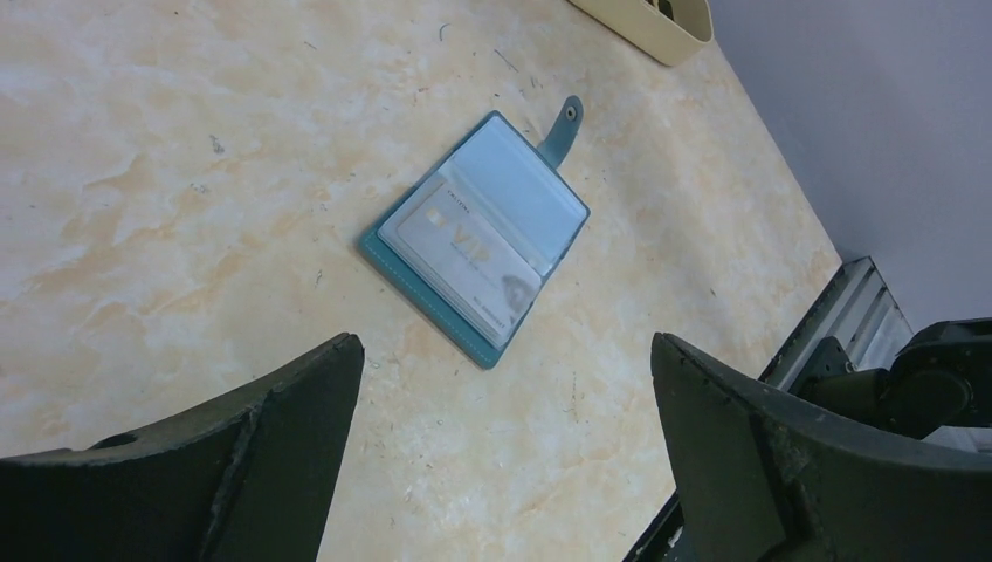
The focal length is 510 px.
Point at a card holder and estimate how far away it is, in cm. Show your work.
Position in the image: (494, 187)
Opposite edges: (446, 155), (559, 261)
Apparent size = sqrt((559 - 446)^2 + (261 - 155)^2) = 155 px
Actual size: about 10.0 cm
Distance from the camera = focal length * actual size / apparent size = 510 * 10.0 / 155 = 32.9 cm
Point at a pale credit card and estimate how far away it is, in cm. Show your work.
Position in the image: (449, 234)
Opposite edges: (417, 208), (521, 318)
Apparent size = sqrt((521 - 417)^2 + (318 - 208)^2) = 151 px
Actual size: about 8.8 cm
Distance from the camera = focal length * actual size / apparent size = 510 * 8.8 / 151 = 29.7 cm
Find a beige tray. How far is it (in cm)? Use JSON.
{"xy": [669, 40], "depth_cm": 48.2}
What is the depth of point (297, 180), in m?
0.266
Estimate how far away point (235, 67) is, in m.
0.267
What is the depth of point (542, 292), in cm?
33.6
